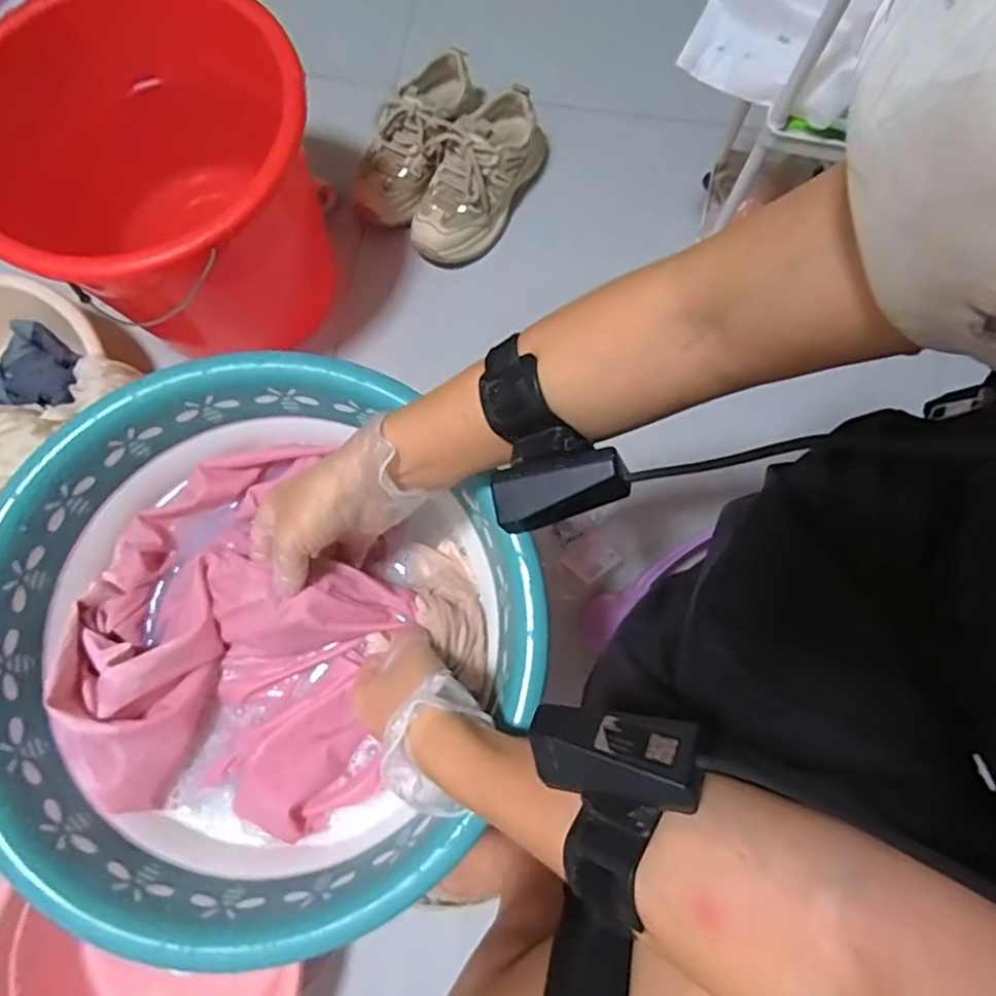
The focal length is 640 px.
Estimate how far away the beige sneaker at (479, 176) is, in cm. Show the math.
Edges: (528, 89), (424, 259)
Physical size across the view ≈ 26.4 cm
Size in the image = √((528 - 424)² + (259 - 89)²) = 199 px
Distance from the camera = focal length · physical size / size in the image = 640 · 26.4 / 199 = 84.9 cm
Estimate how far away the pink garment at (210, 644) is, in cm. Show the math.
Edges: (284, 446), (284, 842)
Physical size across the view ≈ 28.2 cm
Size in the image = 842 - 446 = 396 px
Distance from the camera = focal length · physical size / size in the image = 640 · 28.2 / 396 = 45.6 cm
